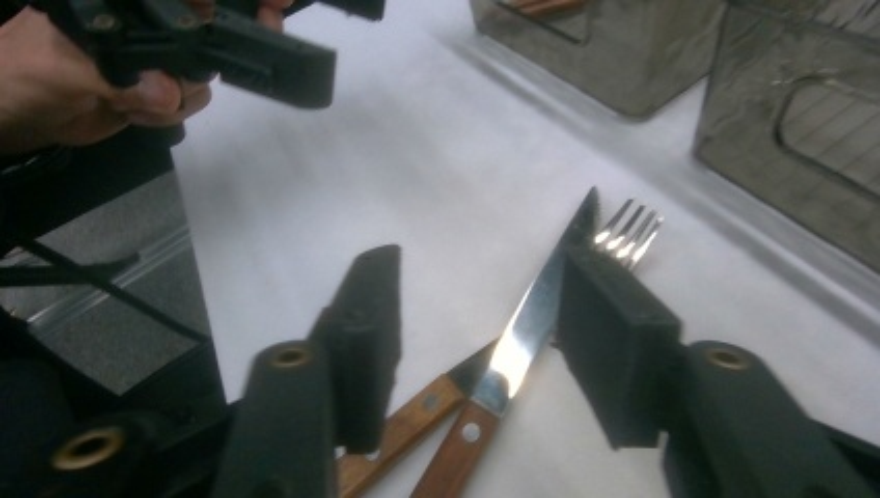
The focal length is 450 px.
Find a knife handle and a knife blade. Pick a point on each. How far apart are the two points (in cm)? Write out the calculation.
Knife handle: pixel (465, 443), depth: about 15.4 cm
Knife blade: pixel (530, 326), depth: about 17.5 cm
Offset in the image plane: about 4.5 cm
Depth offset = 17.5 - 15.4 = 2.1 cm
Straight-line distance = sqrt(offset in the image plane^2 + depth offset^2) = sqrt(4.5^2 + 2.1^2) = 5.0 cm
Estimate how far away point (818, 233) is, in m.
0.171
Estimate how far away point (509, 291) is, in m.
0.196
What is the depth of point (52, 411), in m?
0.231
